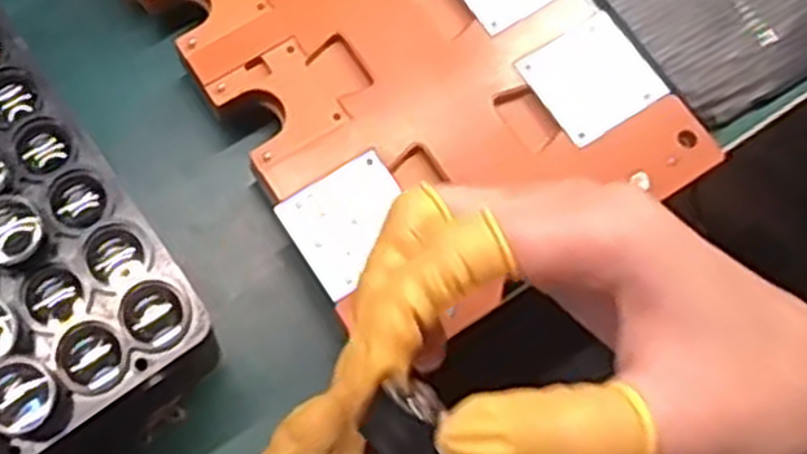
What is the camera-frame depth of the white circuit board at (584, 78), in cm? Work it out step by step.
Opposite edges: (547, 110), (638, 49)
Actual size across the view ≈ 4.6 cm
Size in the image = √((638 - 547)² + (110 - 49)²) = 110 px
Focal length ≈ 920 px
Distance from the camera = focal length · actual size / size in the image = 920 · 4.6 / 110 = 38.5 cm
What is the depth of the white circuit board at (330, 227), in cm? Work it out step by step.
Opposite edges: (297, 250), (398, 184)
Actual size across the view ≈ 4.8 cm
Size in the image = √((398 - 297)² + (250 - 184)²) = 121 px
Distance from the camera = focal length · actual size / size in the image = 920 · 4.8 / 121 = 36.5 cm
